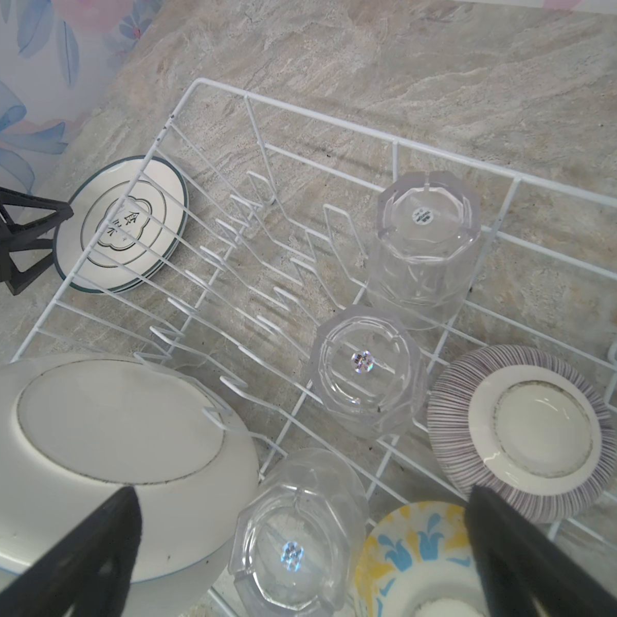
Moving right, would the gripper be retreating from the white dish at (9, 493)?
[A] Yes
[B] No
[A]
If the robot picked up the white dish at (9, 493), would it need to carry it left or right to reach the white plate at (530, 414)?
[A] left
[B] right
[B]
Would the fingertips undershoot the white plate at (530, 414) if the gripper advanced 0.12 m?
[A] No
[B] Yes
[A]
